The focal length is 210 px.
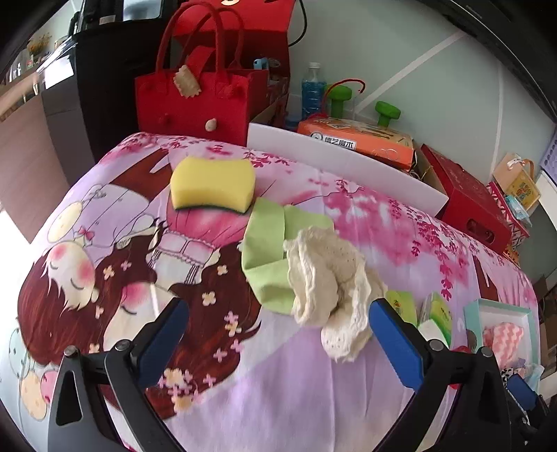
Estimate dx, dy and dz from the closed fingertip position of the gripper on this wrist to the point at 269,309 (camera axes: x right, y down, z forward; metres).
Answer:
(-0.006, 0.025, 0.047)

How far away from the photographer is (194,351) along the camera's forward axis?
5.65 inches

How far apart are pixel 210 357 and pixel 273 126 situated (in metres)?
0.494

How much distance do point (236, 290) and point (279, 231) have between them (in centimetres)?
7.9

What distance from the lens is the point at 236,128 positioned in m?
0.347

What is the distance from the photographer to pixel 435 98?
1.278ft

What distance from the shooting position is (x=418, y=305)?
205 mm

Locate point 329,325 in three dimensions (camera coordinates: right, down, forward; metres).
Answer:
(0.038, 0.063, 0.143)

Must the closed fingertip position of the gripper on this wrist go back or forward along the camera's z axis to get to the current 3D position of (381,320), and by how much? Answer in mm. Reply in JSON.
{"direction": "back", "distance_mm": 40}

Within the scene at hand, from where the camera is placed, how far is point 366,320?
0.120 m

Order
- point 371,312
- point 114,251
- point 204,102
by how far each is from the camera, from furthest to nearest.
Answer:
point 204,102
point 114,251
point 371,312

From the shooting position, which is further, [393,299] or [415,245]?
[415,245]

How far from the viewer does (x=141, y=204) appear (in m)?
0.215

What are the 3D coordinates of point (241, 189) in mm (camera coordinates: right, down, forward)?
(-39, -53, 222)

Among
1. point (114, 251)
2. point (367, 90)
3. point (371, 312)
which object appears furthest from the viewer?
point (367, 90)

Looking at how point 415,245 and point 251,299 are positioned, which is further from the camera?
point 415,245

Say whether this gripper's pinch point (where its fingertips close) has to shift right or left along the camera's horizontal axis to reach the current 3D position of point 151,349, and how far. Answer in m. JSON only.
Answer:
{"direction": "left", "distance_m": 0.048}

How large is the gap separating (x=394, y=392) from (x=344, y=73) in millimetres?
677

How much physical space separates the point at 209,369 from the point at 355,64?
691 millimetres

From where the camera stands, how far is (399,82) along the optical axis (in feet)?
1.324

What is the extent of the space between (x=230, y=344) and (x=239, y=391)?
0.132 feet

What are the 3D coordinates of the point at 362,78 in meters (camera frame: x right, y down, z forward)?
(0.235, -0.446, 0.435)

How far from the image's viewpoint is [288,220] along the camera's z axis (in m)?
0.241

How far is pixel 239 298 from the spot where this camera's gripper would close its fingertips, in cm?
6.1

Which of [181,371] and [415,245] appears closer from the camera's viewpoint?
[181,371]

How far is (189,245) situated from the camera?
203mm

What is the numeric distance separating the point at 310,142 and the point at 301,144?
1.6cm
